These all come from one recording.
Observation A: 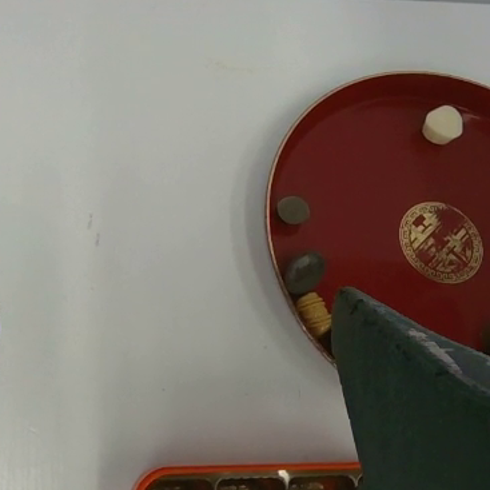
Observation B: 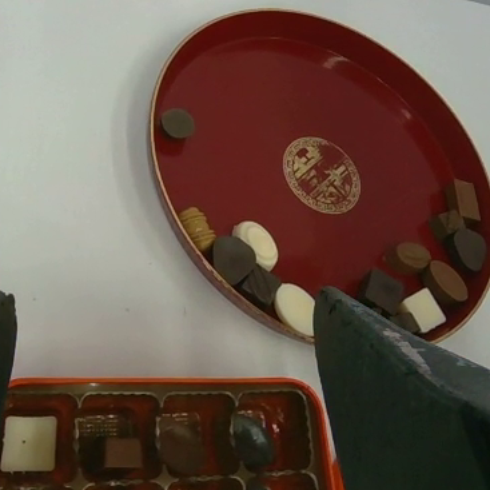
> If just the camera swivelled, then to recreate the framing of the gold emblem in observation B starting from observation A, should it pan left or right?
right
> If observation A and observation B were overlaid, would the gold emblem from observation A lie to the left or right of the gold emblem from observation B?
right
